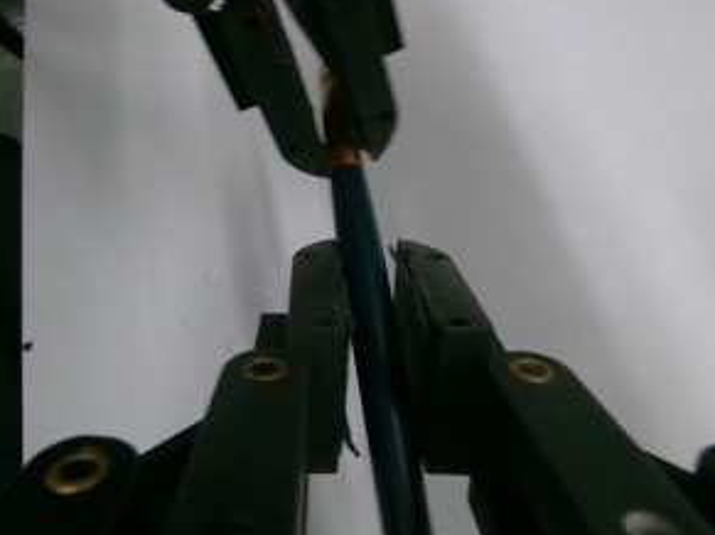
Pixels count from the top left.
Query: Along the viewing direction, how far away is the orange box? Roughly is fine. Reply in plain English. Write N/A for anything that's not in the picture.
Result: N/A
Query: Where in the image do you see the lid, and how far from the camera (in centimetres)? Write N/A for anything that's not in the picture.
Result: N/A
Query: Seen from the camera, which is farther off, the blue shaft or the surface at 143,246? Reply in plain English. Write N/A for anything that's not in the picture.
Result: The surface at 143,246 is further away.
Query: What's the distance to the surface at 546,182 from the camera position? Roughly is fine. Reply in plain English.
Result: Depth: 17 centimetres.
